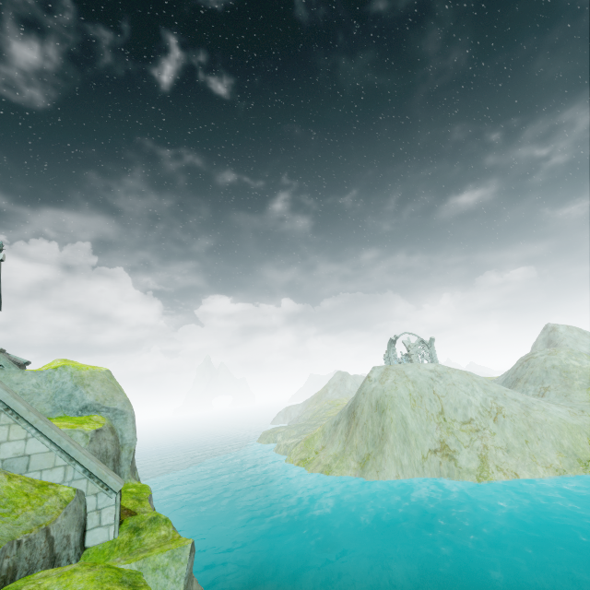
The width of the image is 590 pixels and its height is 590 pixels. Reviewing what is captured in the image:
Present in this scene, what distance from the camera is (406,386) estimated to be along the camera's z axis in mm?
26594

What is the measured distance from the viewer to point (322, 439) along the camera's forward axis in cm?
3300

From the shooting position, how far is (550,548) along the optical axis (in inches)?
615

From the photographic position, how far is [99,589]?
4.90 m

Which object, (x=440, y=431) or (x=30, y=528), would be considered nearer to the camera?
(x=30, y=528)

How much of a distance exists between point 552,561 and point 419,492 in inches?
318

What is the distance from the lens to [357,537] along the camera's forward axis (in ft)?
64.6

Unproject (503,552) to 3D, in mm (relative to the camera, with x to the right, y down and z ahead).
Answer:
(11231, 13859, 15867)

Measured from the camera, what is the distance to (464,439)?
893 inches

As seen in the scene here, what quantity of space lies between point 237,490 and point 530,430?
29.6 metres

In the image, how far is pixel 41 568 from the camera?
19.1 feet

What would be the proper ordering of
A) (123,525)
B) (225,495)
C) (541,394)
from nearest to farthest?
(123,525) < (541,394) < (225,495)

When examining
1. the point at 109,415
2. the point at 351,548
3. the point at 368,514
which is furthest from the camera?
the point at 368,514

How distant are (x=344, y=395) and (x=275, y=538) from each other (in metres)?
56.0

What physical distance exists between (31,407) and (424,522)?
2379 centimetres

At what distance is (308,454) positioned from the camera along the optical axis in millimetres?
32438

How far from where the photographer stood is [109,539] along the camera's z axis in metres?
7.32

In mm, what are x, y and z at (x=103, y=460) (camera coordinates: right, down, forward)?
(-6464, 5592, 9969)

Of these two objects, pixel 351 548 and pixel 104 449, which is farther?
pixel 351 548

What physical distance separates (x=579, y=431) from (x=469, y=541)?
11338 mm

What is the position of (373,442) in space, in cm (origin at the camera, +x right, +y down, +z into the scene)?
(688, 1291, 2573)

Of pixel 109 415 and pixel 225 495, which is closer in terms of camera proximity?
pixel 109 415

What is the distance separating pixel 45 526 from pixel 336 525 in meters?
20.9
